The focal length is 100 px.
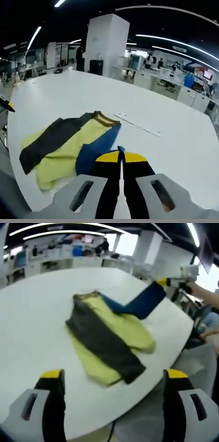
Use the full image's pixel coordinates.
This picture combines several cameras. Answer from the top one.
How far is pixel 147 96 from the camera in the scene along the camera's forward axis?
0.785 meters

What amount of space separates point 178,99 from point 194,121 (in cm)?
159.0

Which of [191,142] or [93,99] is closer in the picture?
[191,142]

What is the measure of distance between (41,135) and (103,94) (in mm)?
532

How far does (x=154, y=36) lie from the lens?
3343 mm

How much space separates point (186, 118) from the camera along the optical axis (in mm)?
519

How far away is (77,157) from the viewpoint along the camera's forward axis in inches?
10.87

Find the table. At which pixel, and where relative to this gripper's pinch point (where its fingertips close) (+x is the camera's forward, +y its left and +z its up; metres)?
(174, 137), offset (0.253, -0.282, -0.080)

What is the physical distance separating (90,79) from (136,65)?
5.110ft

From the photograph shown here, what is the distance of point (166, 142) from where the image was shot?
0.356 meters

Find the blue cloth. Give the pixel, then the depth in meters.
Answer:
(94, 152), 0.294 meters

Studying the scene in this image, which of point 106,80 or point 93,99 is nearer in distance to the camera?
point 93,99

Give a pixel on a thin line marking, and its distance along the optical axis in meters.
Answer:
(139, 128), 0.430 meters

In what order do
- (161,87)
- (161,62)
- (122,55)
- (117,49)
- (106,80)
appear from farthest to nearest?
(161,62) → (161,87) → (122,55) → (117,49) → (106,80)

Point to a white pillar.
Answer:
(103, 45)

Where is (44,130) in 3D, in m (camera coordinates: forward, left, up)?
(0.362, 0.304, -0.095)

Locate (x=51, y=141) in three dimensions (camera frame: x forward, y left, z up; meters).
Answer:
(0.315, 0.229, -0.123)

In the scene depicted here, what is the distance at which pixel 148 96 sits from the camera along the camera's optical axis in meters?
0.772

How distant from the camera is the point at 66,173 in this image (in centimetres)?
21.9

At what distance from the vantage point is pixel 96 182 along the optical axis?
2.06 inches

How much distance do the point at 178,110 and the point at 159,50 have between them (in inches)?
251.90
